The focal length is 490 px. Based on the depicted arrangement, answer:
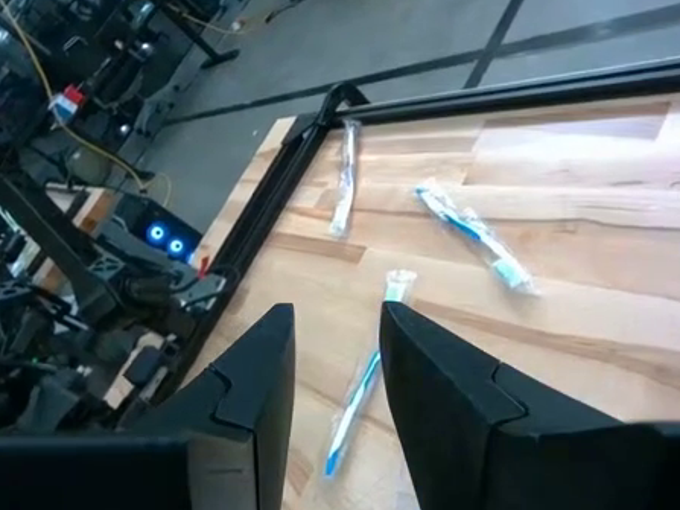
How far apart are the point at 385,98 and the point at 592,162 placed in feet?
6.85

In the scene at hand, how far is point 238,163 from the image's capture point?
313.1 centimetres

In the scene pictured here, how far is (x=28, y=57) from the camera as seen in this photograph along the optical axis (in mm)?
3623

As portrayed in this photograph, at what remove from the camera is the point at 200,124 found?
407.8 centimetres

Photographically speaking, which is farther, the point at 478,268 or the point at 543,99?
the point at 543,99

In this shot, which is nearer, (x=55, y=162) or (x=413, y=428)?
(x=413, y=428)

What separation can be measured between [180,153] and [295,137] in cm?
351.6

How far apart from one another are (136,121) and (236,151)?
1.88 metres

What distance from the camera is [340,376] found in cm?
49.1

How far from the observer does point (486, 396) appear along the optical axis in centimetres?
6.7

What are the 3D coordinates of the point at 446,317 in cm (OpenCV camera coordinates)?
(9.3, 5.5, 44.9)

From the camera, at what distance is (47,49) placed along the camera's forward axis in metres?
3.57

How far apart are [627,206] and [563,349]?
125 millimetres

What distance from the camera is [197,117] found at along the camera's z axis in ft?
13.85

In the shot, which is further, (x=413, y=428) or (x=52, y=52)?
(x=52, y=52)

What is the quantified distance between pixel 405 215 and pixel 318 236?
0.428ft

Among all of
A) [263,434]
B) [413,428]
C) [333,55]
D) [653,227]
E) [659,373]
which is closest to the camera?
[263,434]

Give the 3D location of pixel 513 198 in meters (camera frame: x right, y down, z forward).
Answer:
(0.160, -0.053, 0.473)

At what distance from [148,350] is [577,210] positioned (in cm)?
52.5

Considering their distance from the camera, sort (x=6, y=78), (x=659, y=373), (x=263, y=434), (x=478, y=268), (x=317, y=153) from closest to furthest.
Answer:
(x=263, y=434), (x=659, y=373), (x=478, y=268), (x=317, y=153), (x=6, y=78)

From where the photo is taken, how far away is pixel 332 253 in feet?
1.97

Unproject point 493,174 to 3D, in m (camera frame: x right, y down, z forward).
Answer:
(0.151, -0.080, 0.505)

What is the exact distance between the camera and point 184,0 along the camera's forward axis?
15.375 ft
